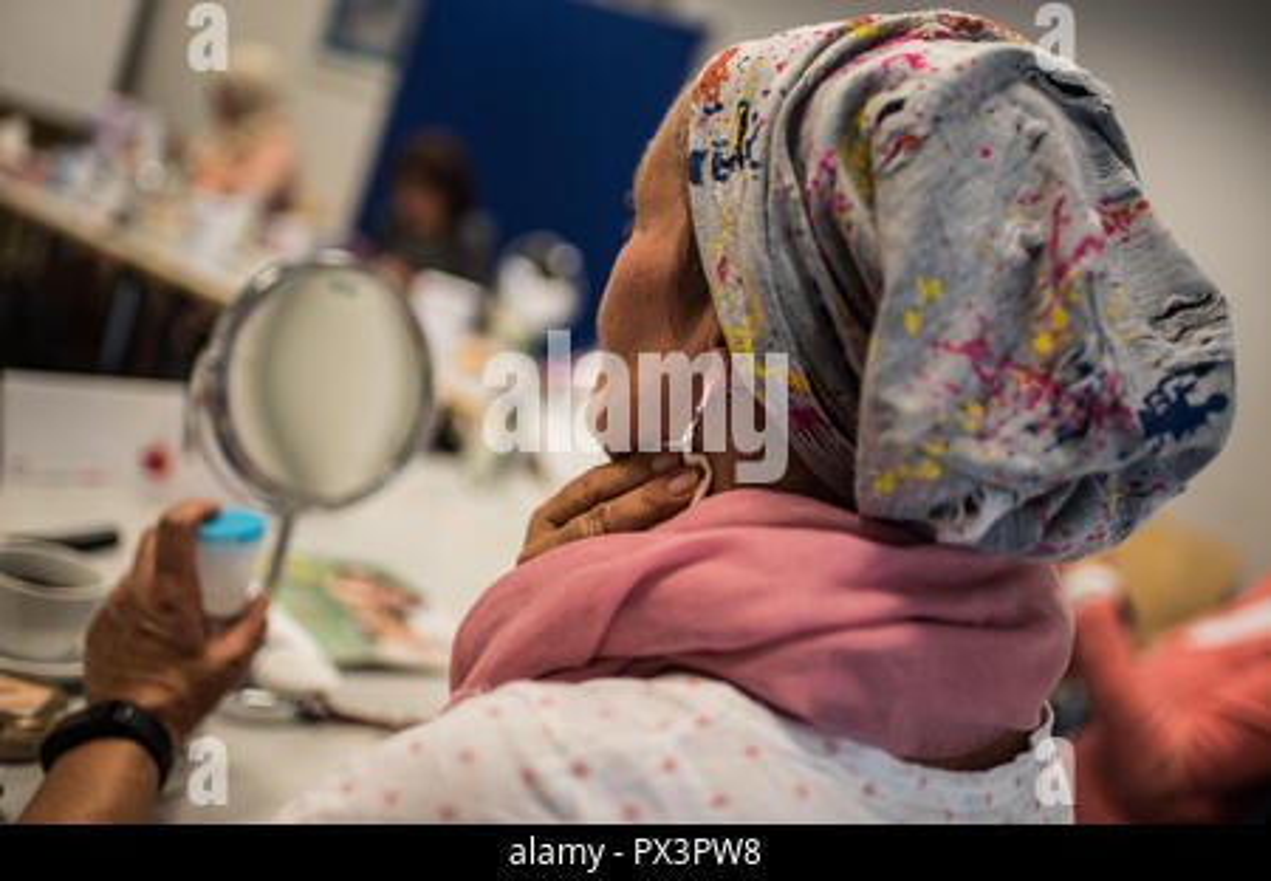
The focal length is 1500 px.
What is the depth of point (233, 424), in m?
1.163
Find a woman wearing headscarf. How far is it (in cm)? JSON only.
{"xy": [885, 487], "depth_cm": 71.5}
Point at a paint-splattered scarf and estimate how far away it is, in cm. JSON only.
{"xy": [956, 283], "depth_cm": 69.8}
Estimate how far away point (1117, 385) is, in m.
0.699
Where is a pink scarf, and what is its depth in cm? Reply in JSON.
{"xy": [789, 619], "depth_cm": 72.7}
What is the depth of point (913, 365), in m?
0.699
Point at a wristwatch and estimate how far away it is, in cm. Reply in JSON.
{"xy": [108, 729], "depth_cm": 94.2}
